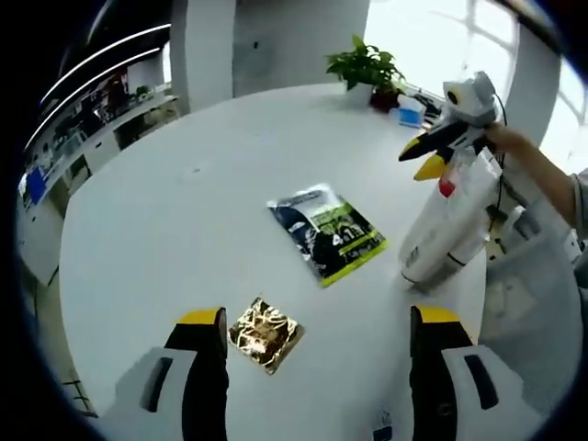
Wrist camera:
lens-to-surface at column 321, row 314 distance:
20 cm
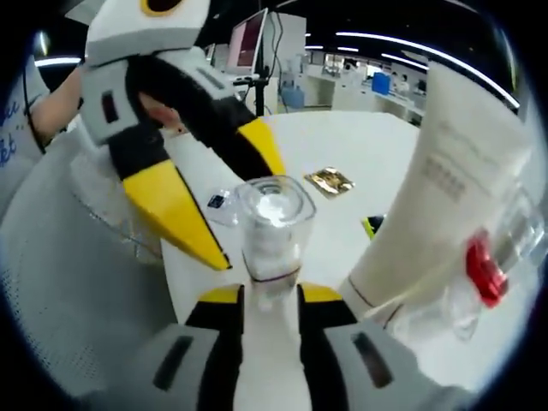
lens-to-surface at column 197, row 142 distance:
39 cm
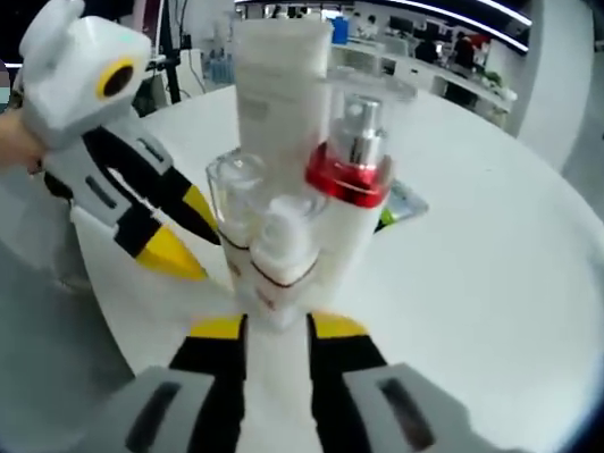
lens-to-surface at column 254, row 396 distance:
13 cm
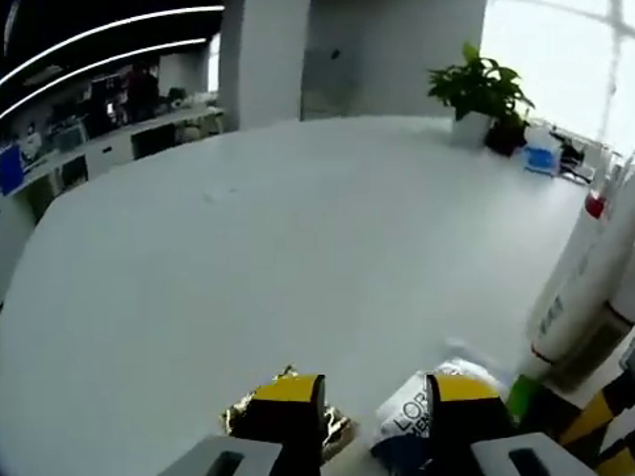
lens-to-surface at column 392, row 468 distance:
11 cm
